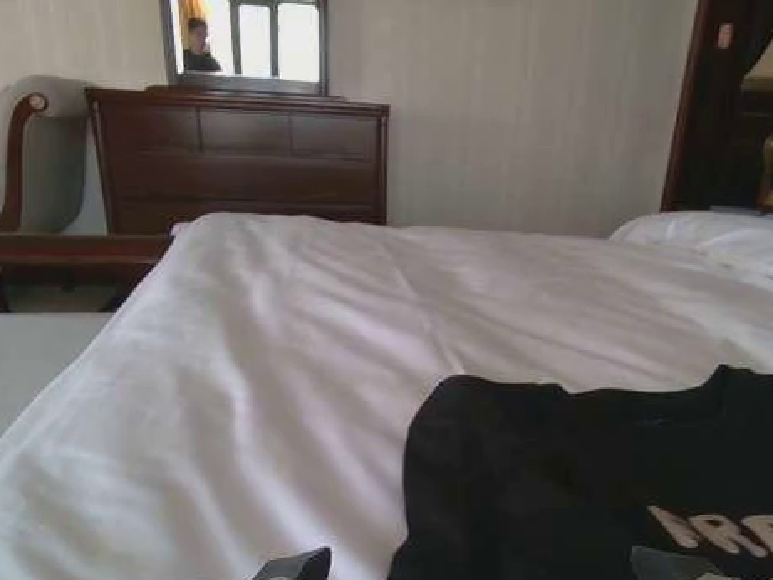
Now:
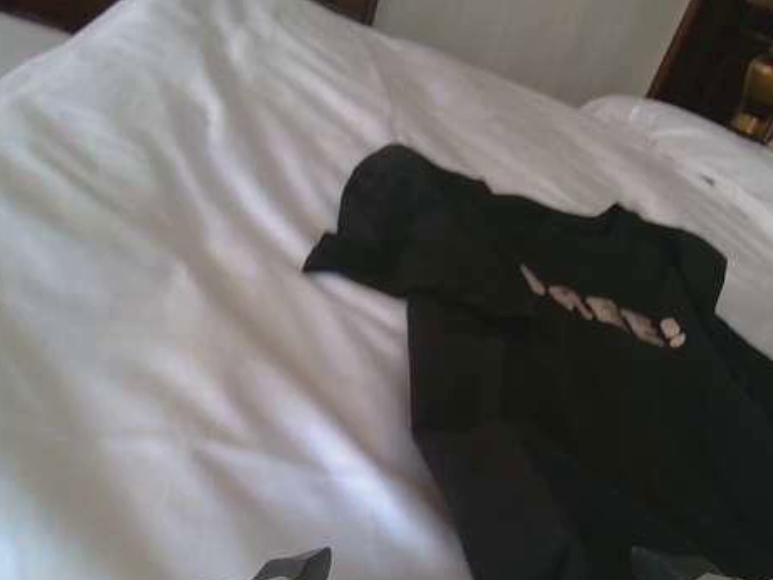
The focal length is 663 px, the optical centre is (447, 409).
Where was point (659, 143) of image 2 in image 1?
[710, 252]
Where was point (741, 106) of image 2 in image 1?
[767, 183]
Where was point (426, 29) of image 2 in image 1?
[436, 199]
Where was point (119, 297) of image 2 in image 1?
out of view
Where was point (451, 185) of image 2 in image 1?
[527, 410]
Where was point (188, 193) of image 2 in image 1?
[215, 543]
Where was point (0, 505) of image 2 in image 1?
out of view
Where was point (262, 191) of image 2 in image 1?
[306, 501]
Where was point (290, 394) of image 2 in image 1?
out of view
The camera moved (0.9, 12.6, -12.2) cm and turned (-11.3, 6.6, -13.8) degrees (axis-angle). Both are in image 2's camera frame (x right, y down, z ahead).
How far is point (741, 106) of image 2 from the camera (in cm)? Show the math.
In image 1: (767, 183)
Lens distortion: small
Corrected for the turn = (767, 183) rotated by (11.3, -6.6, 13.8) degrees = (759, 122)
Parallax in x = 759 - 741 = 18 px
Pixels from centre = 759 - 447 = 312 px
Depth = (focal length * move right - pixels from centre * move ahead) / parallax = (663 * 0.9 - 312 * (-12.2)) / 18 = (596.7 - (-3806.4)) / 18 = 4403.1 / 18 = 244.6 cm
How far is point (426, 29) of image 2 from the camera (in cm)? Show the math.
In image 1: (436, 199)
Lens distortion: small
Corrected for the turn = (436, 199) rotated by (11.3, -6.6, 13.8) degrees = (427, 38)
Parallax in y = 38 - 29 = 9 px, too small to triangulate
Depth by eye ~ 317.8 cm
